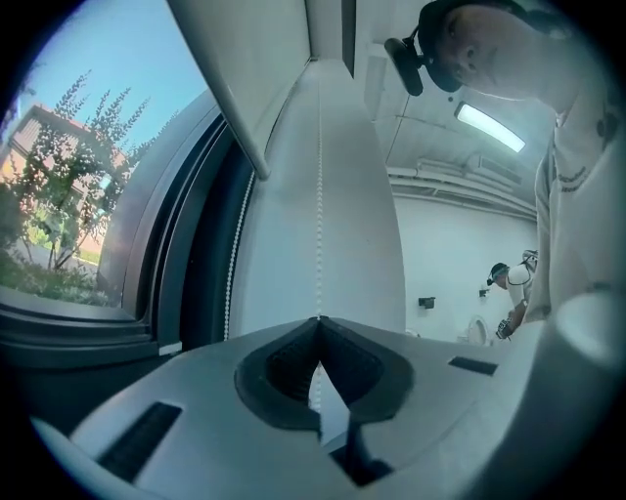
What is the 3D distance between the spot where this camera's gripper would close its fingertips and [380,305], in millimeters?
90

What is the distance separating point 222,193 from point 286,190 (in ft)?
0.318

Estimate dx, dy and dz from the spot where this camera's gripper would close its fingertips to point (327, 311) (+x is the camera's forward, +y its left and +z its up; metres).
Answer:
(0.058, -0.007, -0.022)

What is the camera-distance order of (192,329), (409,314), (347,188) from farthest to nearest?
(409,314) > (347,188) > (192,329)

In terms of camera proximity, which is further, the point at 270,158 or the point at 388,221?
the point at 270,158

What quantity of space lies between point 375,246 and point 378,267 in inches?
1.07

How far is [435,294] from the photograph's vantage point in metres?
1.467

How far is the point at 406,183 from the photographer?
1597mm

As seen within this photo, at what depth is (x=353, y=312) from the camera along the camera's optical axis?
0.164m

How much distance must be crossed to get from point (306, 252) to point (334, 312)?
82 millimetres

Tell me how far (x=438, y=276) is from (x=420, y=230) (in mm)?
646

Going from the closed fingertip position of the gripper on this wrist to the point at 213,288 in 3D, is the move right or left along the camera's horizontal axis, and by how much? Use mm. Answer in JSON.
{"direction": "left", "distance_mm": 131}

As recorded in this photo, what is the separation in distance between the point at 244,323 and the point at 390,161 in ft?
7.665

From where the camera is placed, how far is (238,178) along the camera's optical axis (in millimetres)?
202

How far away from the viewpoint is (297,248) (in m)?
0.194

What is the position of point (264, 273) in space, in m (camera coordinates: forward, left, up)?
(0.190, 0.067, -0.034)

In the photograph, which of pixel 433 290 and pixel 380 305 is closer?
pixel 380 305

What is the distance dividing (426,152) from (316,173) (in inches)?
88.19

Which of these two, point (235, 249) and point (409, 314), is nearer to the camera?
point (235, 249)

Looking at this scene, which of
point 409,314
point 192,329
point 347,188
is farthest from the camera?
point 409,314

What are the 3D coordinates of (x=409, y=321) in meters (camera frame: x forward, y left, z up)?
(1.418, -1.085, -0.843)

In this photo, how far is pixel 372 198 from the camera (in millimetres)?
204

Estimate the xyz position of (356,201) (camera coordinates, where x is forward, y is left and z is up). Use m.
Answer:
(0.205, -0.061, 0.068)

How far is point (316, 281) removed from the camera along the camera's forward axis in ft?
0.589

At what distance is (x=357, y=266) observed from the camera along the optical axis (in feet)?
0.588

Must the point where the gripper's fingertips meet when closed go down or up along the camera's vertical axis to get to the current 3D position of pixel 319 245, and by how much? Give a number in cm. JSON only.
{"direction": "up", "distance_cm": 5.7}

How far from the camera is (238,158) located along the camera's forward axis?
210 millimetres
